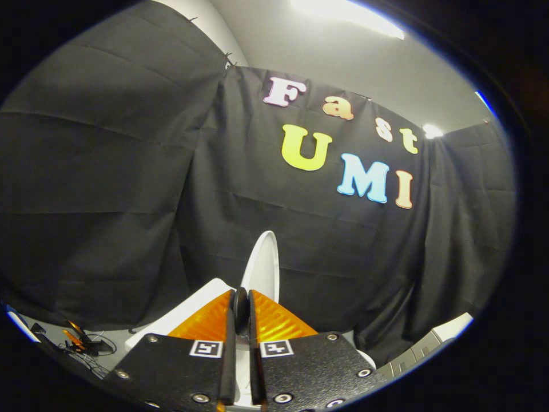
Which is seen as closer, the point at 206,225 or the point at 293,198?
the point at 206,225

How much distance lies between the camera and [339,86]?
4.245 feet

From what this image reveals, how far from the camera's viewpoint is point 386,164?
47.34 inches

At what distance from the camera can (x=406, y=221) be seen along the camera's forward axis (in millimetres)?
1154

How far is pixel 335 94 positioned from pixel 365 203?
1.070 m

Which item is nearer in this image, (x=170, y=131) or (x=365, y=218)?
(x=170, y=131)

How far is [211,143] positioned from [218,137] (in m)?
0.067

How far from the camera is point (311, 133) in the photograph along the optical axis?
3.856 feet

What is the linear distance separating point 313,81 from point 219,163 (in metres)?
1.192

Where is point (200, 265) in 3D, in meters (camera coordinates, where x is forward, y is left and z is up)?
(0.948, 0.410, -0.388)

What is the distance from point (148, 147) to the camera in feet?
2.227

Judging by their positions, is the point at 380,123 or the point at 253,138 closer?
the point at 253,138

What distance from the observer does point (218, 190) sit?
3.319ft

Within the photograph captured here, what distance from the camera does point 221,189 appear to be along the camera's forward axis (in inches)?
40.07

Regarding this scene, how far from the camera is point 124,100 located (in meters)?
0.478

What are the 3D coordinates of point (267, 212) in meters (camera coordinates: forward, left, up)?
(1.060, 0.039, -0.042)

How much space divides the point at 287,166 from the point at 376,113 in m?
1.093
